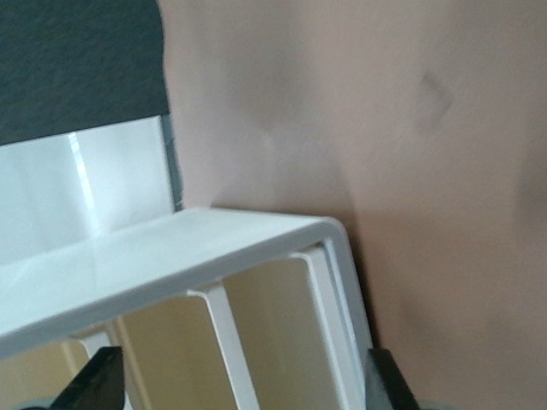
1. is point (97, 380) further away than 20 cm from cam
No.
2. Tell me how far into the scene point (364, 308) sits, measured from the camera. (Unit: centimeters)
30.4 cm.
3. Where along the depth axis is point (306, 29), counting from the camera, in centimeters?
28.2 cm.
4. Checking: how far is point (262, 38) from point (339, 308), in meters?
0.202 m.
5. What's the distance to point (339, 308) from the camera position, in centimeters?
29.3 cm.
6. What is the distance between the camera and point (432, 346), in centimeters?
24.7 cm.
